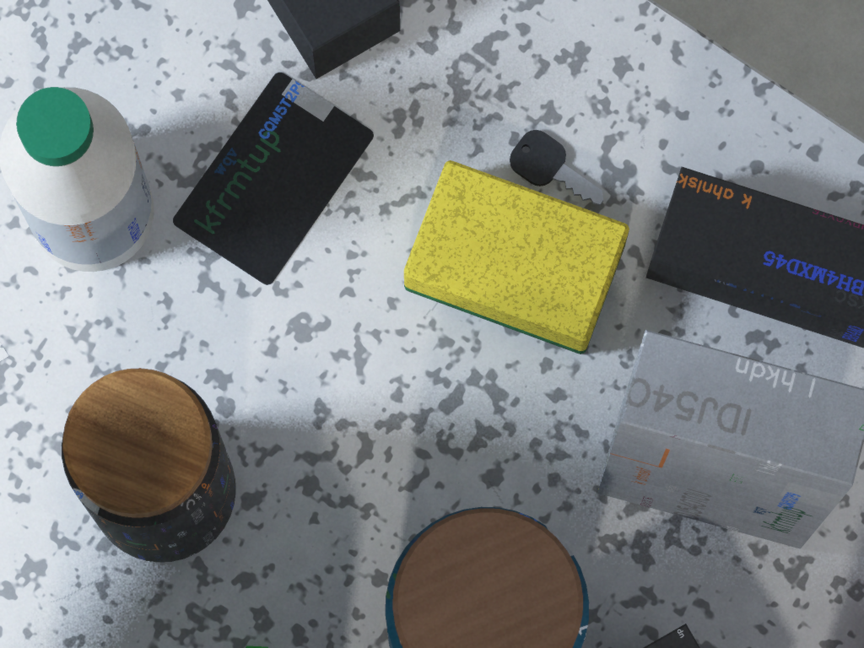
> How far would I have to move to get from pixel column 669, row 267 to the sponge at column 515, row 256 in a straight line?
about 0.07 metres
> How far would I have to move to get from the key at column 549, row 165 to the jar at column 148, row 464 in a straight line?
about 0.26 metres
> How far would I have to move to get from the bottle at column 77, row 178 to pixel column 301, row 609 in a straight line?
about 0.22 metres
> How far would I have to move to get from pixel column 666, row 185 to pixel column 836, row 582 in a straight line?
about 0.19 metres
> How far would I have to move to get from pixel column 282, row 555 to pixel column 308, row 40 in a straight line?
about 0.23 metres
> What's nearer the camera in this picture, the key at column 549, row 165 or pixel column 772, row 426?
pixel column 772, row 426
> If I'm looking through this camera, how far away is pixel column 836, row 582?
about 1.39 metres
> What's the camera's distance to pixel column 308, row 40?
about 1.39 metres
